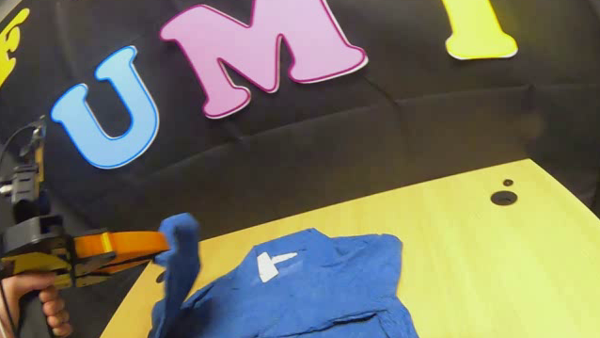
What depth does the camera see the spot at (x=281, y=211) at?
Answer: 76.7 cm from the camera.
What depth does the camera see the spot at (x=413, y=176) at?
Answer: 66.8 cm from the camera.
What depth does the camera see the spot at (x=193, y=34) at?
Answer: 57.3 cm from the camera.
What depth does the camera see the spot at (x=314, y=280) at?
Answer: 46.9 cm from the camera.
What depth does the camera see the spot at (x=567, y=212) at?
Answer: 38.6 cm from the camera.
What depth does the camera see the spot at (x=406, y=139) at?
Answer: 62.6 cm from the camera.
